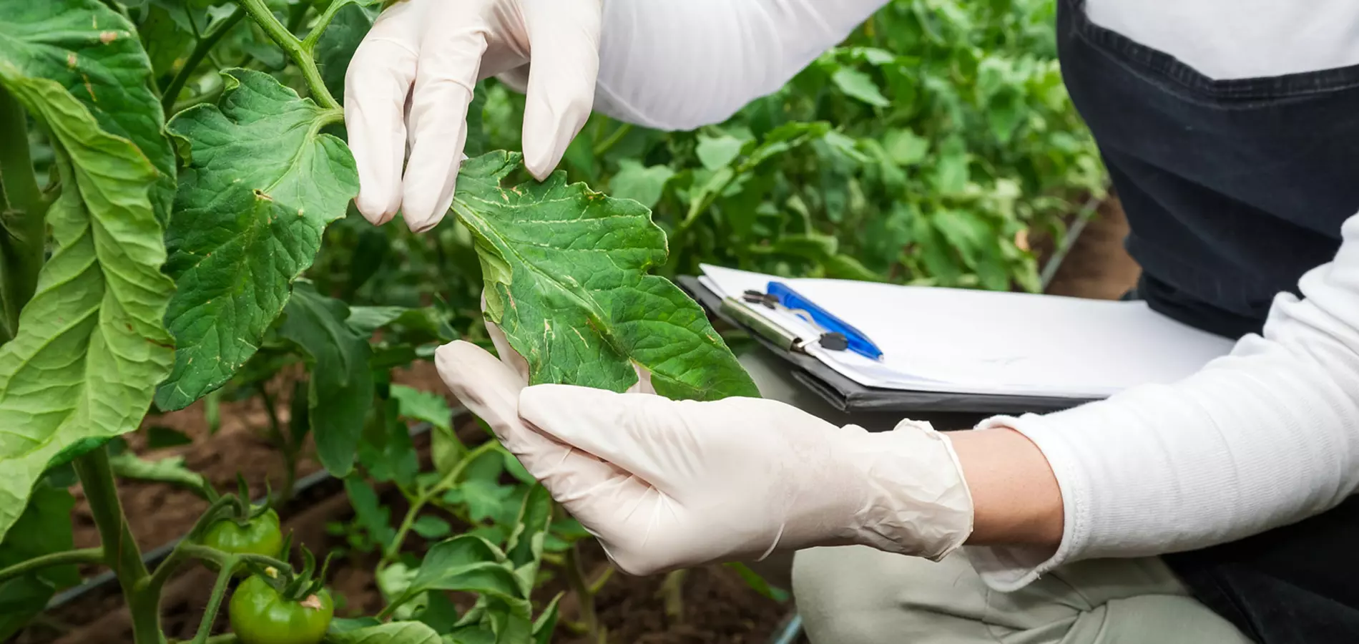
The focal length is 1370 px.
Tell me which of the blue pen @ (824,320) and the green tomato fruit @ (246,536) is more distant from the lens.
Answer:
blue pen
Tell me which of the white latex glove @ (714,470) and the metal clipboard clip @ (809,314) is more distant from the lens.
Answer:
metal clipboard clip
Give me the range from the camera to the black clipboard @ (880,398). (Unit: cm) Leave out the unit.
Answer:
59.7
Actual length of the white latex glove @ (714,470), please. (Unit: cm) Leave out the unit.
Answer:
21.2
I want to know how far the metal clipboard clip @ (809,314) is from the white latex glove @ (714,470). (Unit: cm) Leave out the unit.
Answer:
19.0
